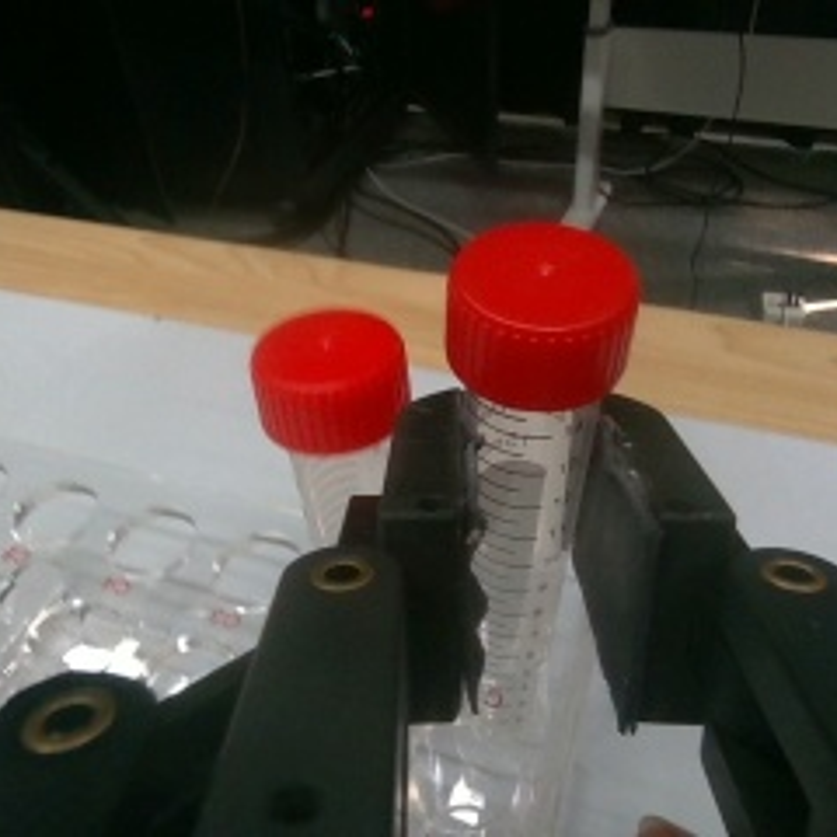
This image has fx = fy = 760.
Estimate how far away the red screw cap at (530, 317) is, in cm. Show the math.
Real size ~ 1.6 cm
Opposite edges: (448, 317), (632, 317)
Size in pixels = 632 - 448 = 184 px
Depth = focal length * real size / size in pixels = 760 * 1.6 / 184 = 6.6 cm
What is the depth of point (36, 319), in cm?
33.7
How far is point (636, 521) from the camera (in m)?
0.075
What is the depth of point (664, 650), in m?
0.076
